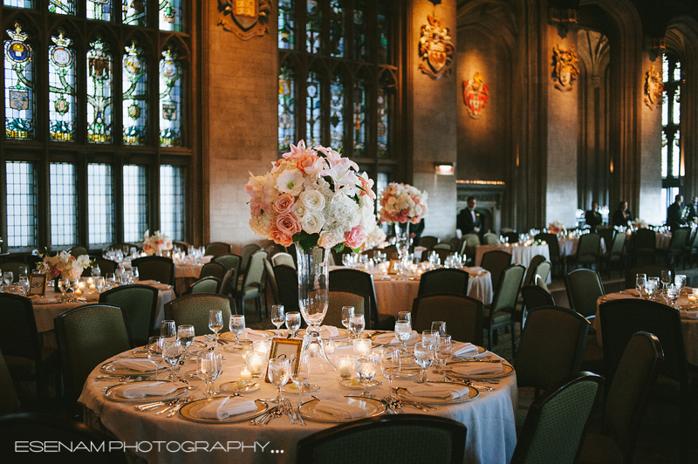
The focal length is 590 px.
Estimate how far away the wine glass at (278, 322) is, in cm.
292.8
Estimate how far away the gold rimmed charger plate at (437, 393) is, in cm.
227.7
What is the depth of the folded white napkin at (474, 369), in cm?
266.6
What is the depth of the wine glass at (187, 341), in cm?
258.8
